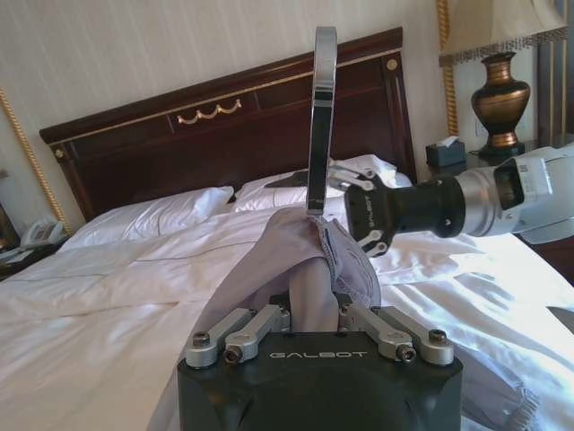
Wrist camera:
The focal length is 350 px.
the spot at (135, 53)/the spot at (152, 249) closer to camera: spot at (152, 249)
measured distance the spot at (135, 53) to the spot at (455, 204) (centimetres): 193.0
camera-to-spot at (89, 413) distance (centimetres): 63.4
distance from camera to the spot at (455, 204) (centimetres): 35.9
